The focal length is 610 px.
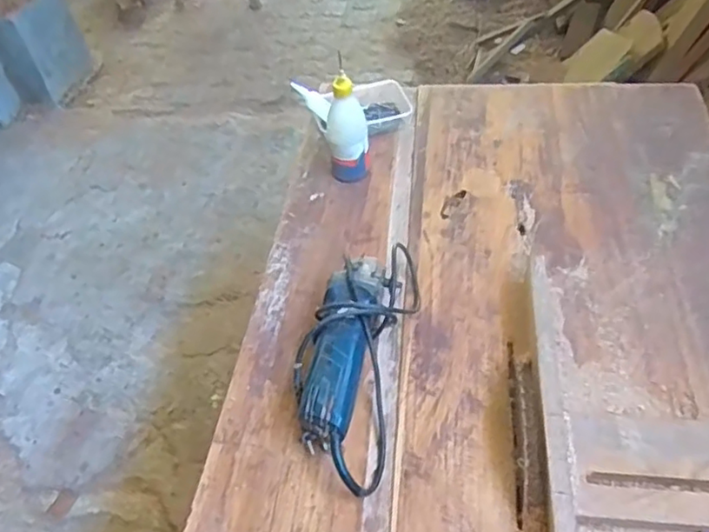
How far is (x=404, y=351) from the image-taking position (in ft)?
2.631

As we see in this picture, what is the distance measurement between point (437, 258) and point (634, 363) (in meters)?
0.297

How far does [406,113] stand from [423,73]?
1.484m

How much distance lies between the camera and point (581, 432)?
68.7 centimetres

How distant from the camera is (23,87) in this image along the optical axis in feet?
8.151

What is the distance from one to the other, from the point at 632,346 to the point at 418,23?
2.335 m

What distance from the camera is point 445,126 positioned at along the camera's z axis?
1.103 m

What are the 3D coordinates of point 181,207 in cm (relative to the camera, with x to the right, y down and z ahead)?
(-59.2, -20.0, 209.9)

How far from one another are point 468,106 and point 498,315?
1.564ft

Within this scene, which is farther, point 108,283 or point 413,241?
point 108,283

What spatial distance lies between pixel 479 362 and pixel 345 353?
179 millimetres

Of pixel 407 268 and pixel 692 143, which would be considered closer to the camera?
pixel 407 268

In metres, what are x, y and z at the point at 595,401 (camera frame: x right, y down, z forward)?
(0.285, 0.160, 0.727)

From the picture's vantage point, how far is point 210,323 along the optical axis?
5.858ft

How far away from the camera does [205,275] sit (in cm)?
190.7

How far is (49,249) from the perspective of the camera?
2.019 meters

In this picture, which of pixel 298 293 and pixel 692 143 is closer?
pixel 298 293

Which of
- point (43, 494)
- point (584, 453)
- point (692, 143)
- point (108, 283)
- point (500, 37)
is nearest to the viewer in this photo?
point (584, 453)

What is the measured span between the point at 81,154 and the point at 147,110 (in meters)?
0.385

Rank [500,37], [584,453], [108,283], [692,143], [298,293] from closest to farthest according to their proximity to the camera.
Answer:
[584,453] → [298,293] → [692,143] → [108,283] → [500,37]

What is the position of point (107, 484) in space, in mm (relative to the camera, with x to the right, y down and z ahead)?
(-604, 534, 1501)

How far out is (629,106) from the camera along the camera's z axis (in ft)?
3.566

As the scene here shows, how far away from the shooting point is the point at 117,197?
2.131 meters
